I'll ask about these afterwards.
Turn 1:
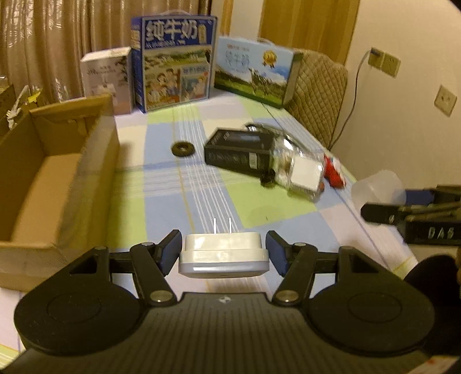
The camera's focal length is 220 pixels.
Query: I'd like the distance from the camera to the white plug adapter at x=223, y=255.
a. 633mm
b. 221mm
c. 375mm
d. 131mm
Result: d. 131mm
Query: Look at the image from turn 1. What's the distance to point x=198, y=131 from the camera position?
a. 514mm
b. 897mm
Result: a. 514mm
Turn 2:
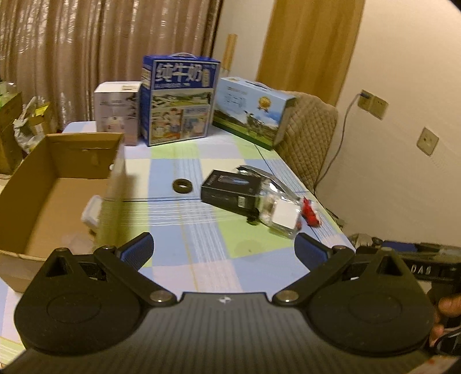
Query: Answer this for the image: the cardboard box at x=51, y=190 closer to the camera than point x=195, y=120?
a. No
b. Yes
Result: b. Yes
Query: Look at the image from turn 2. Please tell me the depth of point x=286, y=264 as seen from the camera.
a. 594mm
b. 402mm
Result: b. 402mm
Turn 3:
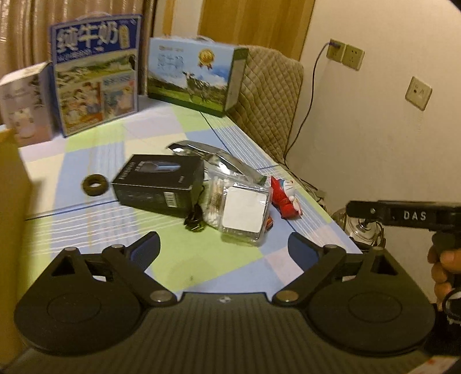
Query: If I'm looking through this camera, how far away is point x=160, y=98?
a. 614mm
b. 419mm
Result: a. 614mm
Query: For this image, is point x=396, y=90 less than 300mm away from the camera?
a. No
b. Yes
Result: a. No
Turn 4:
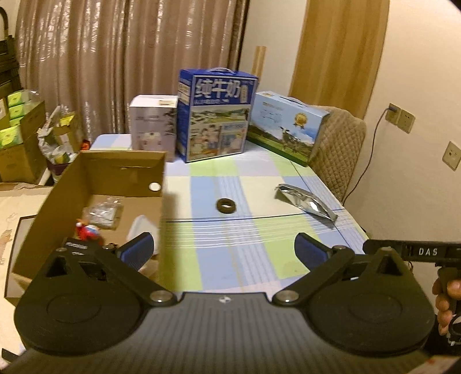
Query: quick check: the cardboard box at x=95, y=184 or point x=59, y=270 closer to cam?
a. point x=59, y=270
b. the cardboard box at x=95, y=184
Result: a. point x=59, y=270
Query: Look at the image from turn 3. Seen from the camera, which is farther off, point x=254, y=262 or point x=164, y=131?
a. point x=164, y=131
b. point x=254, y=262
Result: a. point x=164, y=131
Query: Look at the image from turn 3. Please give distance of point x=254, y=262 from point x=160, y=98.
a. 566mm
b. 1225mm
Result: a. 566mm
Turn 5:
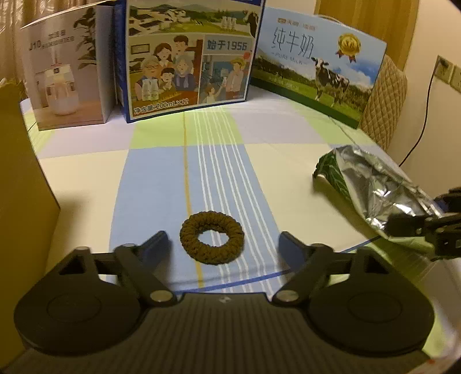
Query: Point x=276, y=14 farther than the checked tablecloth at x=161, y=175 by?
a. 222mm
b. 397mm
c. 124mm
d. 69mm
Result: c. 124mm
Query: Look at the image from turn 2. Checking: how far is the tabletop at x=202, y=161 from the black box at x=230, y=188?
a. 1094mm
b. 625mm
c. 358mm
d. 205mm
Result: d. 205mm
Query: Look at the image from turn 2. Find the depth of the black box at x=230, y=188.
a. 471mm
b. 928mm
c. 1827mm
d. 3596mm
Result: a. 471mm
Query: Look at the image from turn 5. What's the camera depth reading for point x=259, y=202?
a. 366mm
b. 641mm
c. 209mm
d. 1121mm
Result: c. 209mm
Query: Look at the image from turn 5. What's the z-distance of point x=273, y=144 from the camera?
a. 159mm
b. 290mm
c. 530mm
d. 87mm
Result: b. 290mm
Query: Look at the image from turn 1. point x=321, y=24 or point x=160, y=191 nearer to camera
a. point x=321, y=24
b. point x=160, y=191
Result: b. point x=160, y=191
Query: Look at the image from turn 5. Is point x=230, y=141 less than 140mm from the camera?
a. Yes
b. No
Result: b. No
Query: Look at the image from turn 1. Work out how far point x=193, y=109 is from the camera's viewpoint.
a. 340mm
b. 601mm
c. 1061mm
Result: b. 601mm
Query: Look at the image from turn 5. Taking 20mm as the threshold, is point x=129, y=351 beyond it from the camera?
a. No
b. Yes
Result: b. Yes
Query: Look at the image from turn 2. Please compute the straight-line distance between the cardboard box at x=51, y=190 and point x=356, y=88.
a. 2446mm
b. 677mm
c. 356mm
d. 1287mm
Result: d. 1287mm
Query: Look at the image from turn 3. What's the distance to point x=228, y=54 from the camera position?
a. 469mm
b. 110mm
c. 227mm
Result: a. 469mm
